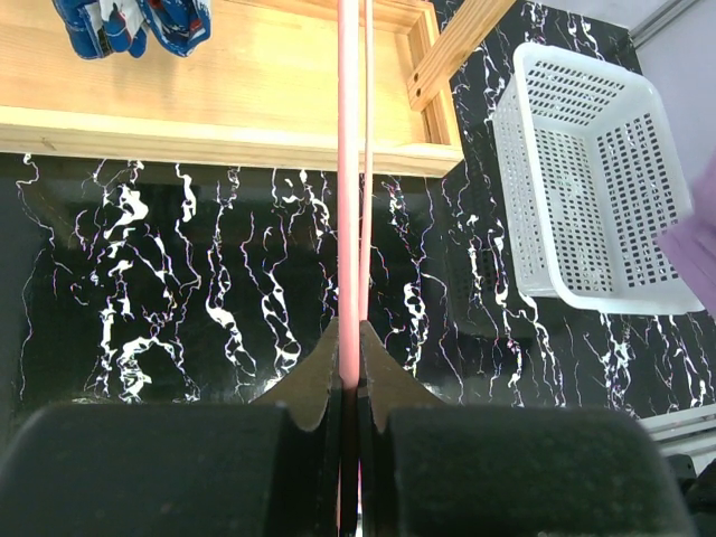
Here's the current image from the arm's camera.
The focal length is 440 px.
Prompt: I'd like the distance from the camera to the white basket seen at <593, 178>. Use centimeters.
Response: 68.1 centimeters

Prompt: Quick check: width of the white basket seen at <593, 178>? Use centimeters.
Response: 25.0 centimeters

